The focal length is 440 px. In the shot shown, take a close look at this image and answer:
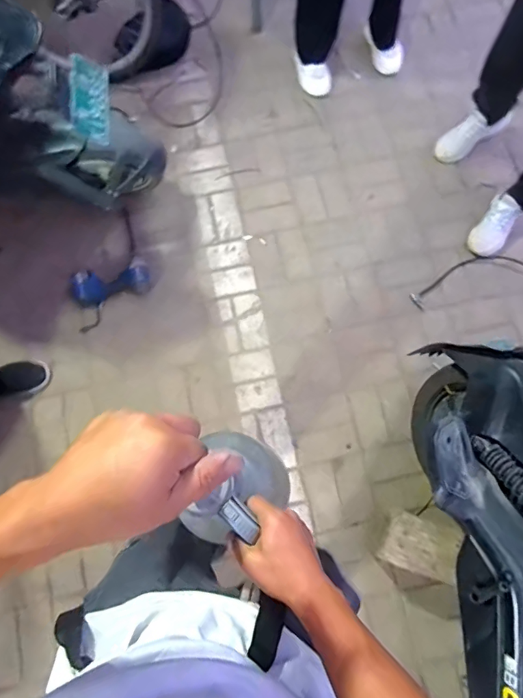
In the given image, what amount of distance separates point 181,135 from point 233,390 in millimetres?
961

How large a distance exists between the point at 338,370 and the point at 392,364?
0.534 ft

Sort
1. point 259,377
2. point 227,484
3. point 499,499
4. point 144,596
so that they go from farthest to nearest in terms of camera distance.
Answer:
point 259,377
point 499,499
point 144,596
point 227,484

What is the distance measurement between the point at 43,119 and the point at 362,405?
1.159m

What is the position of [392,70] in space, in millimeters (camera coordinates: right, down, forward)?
(485, -1029, 1642)

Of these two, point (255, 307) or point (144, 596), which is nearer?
point (144, 596)

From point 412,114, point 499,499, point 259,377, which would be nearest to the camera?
point 499,499

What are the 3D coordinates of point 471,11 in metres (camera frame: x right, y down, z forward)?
(0.801, -1.284, 1.688)

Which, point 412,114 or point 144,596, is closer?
point 144,596

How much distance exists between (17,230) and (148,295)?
1.571 feet

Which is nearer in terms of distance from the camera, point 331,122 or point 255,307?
point 255,307

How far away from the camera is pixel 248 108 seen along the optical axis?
5.511 ft

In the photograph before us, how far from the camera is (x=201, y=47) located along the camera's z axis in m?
1.732

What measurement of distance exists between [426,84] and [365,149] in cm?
33.8

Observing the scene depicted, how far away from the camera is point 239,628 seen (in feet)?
1.669

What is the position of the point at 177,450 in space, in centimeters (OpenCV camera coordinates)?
(-5.5, 6.6, 28.9)

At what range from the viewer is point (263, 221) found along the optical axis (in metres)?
1.555

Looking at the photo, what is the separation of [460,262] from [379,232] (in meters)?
0.292

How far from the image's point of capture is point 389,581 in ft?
4.253

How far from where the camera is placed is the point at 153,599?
0.547 m

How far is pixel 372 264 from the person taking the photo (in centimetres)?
148.2

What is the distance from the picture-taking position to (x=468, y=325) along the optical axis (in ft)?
4.622

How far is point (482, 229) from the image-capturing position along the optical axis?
1483 millimetres
